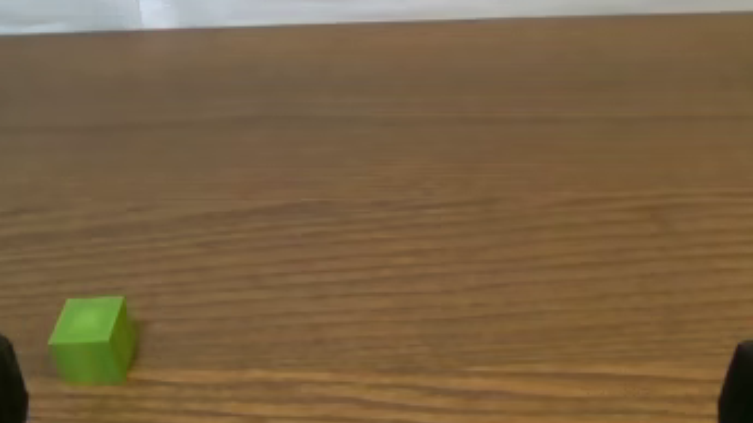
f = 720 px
Q1. In which lateral direction, left or right, does the green cube sit relative to the gripper?
A1. Left.

Q2. Along the direction of approach, how far does the green cube lie ahead of the tips?
A2. Approximately 156mm.

